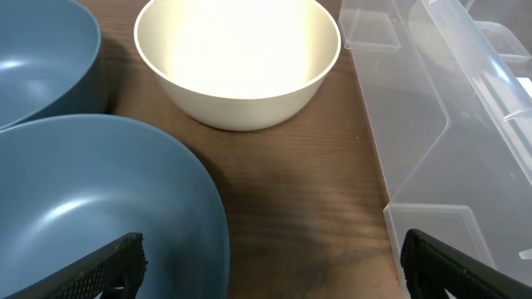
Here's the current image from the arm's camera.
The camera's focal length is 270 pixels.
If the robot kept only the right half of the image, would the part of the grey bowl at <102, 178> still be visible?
No
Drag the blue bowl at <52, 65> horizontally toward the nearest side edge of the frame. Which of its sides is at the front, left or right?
Left
